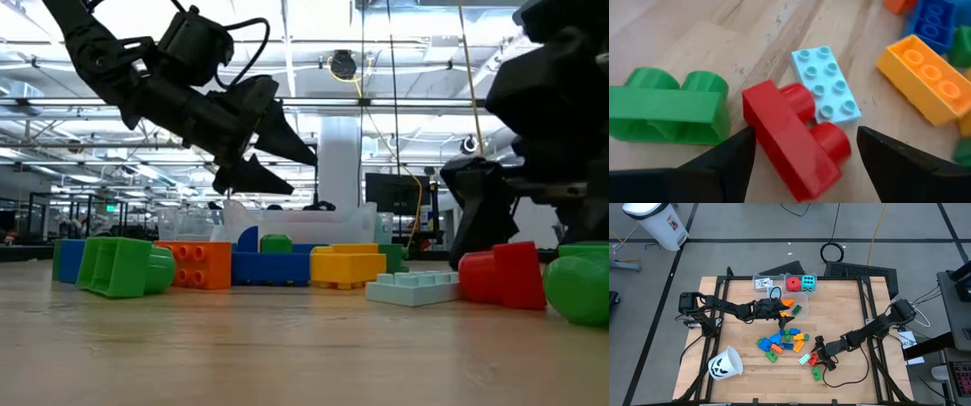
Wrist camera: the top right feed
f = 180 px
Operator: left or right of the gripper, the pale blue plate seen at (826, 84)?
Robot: right
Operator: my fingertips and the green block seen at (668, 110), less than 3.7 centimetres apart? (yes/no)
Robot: no
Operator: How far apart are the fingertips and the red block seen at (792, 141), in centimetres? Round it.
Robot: about 2 centimetres
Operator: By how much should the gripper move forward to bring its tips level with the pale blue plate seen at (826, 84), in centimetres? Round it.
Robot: about 3 centimetres
